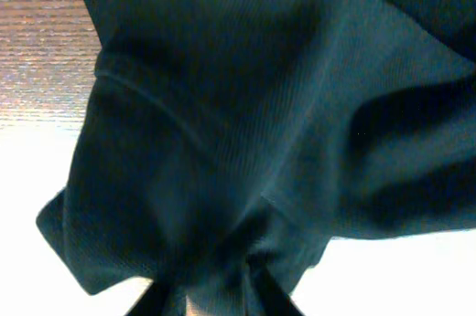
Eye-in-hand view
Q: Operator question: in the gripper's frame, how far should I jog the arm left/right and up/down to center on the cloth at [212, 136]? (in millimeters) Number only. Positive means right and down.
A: [-1, -31]
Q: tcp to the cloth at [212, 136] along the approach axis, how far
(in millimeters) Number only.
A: 39
